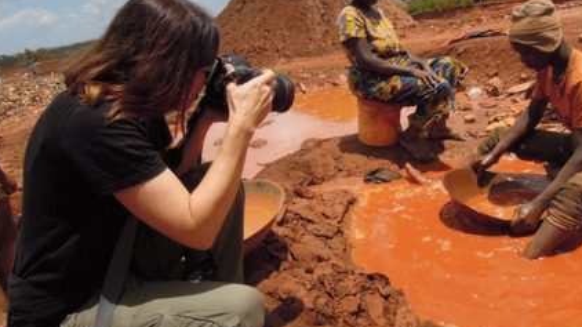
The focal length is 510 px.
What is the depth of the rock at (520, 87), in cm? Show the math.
Edge pixels: (506, 91), (533, 84)
Real size: about 29.7 cm
Size in pixels = sqrt((533 - 506)^2 + (91 - 84)^2) = 28 px
Depth = focal length * real size / size in pixels = 510 * 29.7 / 28 = 541.0 cm
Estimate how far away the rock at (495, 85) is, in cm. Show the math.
Edge pixels: (494, 76), (494, 96)
Real size: about 23.9 cm
Size in pixels = 96 - 76 = 20 px
Depth = focal length * real size / size in pixels = 510 * 23.9 / 20 = 609.5 cm
